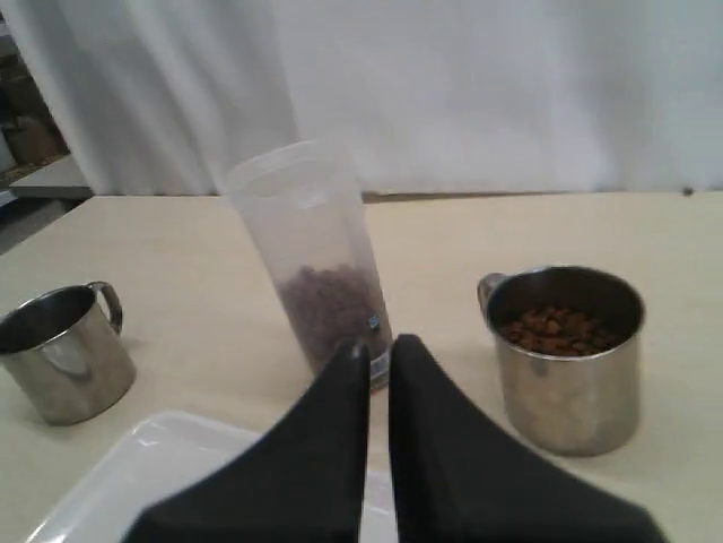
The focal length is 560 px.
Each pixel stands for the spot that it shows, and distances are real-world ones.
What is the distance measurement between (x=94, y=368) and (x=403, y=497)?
409 mm

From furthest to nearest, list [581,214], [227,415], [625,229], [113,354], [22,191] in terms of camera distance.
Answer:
1. [22,191]
2. [581,214]
3. [625,229]
4. [113,354]
5. [227,415]

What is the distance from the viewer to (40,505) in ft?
1.244

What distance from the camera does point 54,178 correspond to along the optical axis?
3.670 feet

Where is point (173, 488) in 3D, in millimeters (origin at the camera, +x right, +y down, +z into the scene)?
(-120, 153, 362)

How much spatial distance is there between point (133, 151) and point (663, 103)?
69.0 cm

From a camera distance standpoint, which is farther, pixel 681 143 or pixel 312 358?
pixel 681 143

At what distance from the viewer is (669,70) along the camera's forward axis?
0.493 metres

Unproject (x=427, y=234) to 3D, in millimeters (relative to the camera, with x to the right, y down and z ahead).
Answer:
(69, -16, 575)

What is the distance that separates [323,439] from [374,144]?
579mm

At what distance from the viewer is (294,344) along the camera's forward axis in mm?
466

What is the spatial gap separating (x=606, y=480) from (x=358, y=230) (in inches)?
7.68

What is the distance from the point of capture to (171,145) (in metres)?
0.783

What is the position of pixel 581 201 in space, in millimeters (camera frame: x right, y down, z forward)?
(223, -49, 565)

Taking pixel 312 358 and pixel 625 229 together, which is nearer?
pixel 312 358

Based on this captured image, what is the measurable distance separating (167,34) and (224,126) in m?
0.122

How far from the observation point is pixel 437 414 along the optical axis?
83mm

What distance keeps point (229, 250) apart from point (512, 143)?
336 mm

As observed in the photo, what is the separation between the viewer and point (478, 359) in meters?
0.404

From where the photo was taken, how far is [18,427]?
0.458m

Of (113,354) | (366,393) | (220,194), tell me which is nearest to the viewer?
(366,393)

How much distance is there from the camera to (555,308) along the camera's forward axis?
355 mm

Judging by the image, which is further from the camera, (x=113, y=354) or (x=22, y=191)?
(x=22, y=191)
